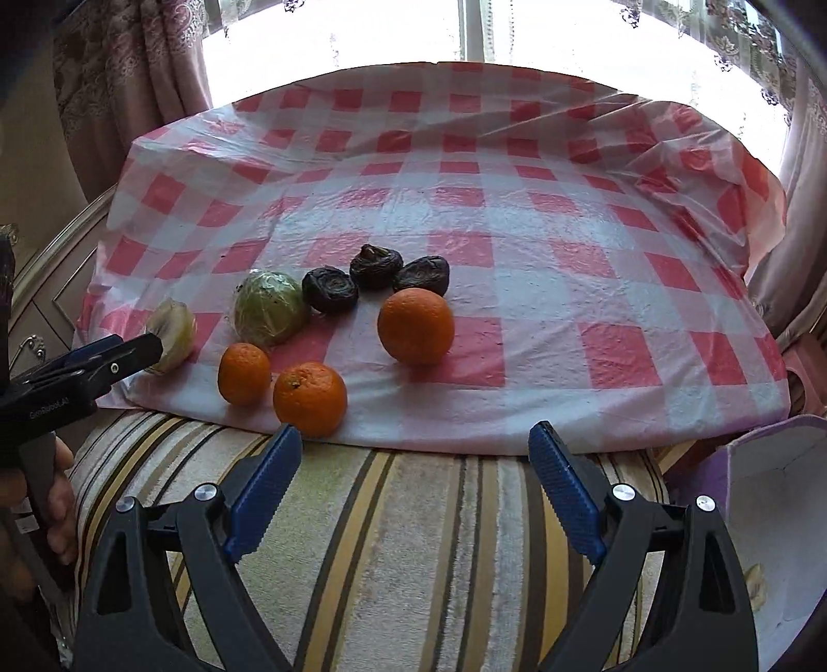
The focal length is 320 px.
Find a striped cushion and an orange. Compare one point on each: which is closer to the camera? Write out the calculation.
Striped cushion: pixel (446, 559), depth ≈ 10.5 cm
Orange: pixel (414, 325), depth ≈ 16.7 cm
Compare the depths: 10.5 < 16.7
Answer: striped cushion
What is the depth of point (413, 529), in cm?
11.6
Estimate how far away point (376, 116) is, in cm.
48.3
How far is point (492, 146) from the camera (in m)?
0.47
